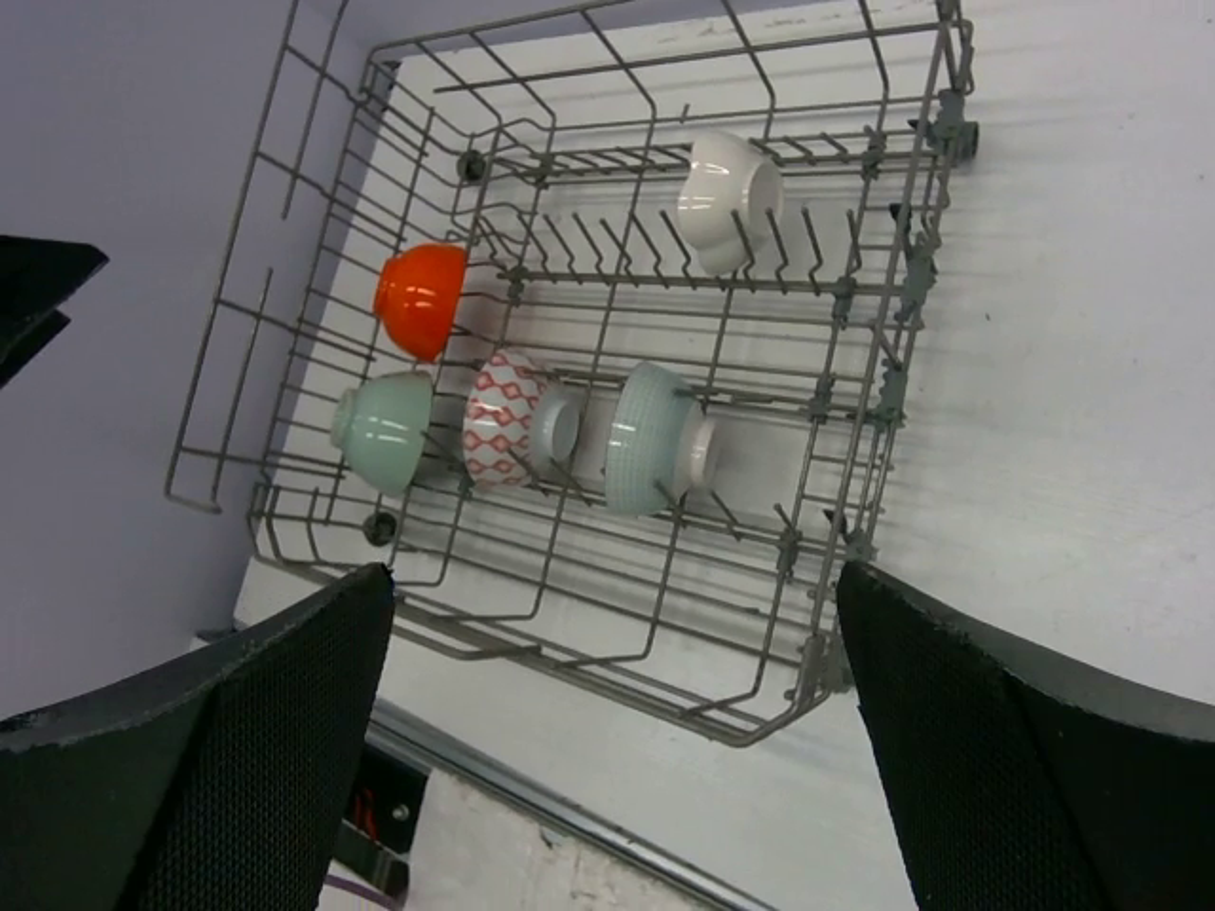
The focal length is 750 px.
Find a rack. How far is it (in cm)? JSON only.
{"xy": [521, 141], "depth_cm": 75.6}
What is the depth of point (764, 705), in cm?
53.8
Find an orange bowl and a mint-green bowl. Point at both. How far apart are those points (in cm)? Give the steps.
Orange bowl: pixel (420, 289), depth ≈ 63.3 cm
Mint-green bowl: pixel (382, 418), depth ≈ 62.6 cm
Difference in the image plane ≈ 11.4 cm
Depth difference = 63.3 − 62.6 = 0.7 cm
Distance = √(difference in the image plane² + depth difference²) = √(11.4² + 0.7²) = 11.4 cm
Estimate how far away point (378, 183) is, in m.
0.867
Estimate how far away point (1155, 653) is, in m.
0.432
